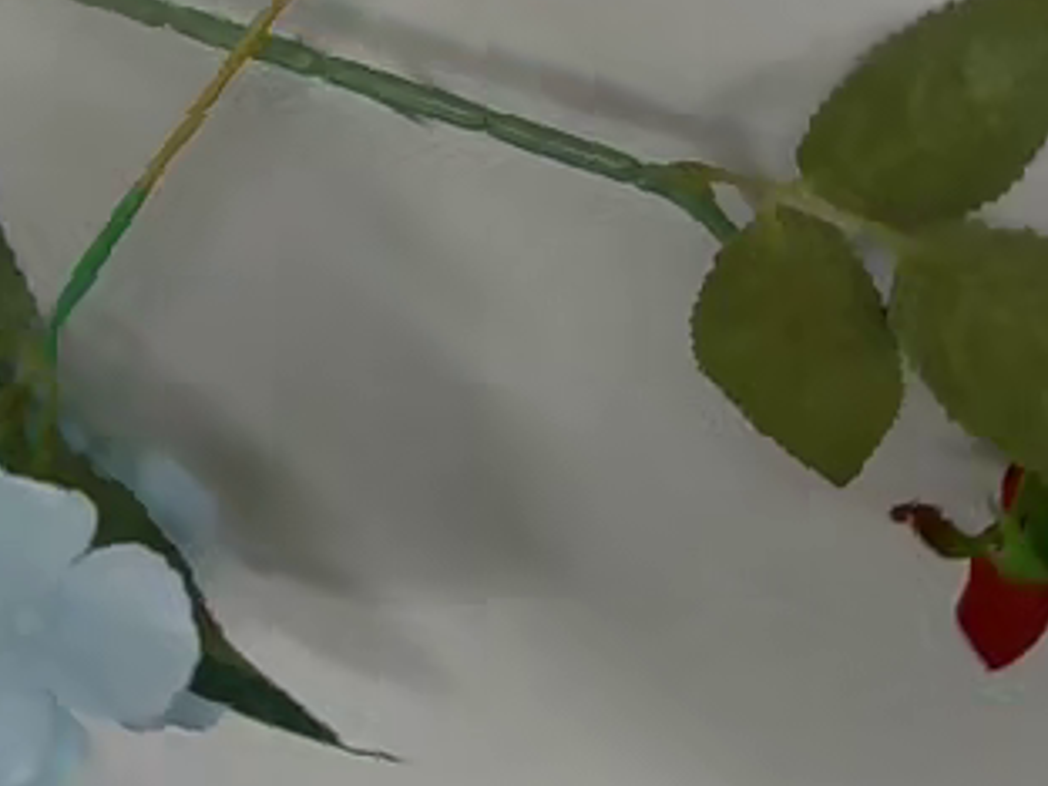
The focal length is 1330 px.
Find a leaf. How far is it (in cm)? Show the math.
Position in the image: (955, 109)
Endpoints: (914, 23), (1037, 147)
Size in the image = √((1037 − 914)² + (147 − 23)²) = 175 px
Physical size ≈ 2.9 cm
Distance = focal length × physical size ÷ size in the image = 1330 × 2.9 ÷ 175 = 22.0 cm
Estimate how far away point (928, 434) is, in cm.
26.7
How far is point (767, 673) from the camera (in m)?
0.316
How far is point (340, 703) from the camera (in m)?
0.370
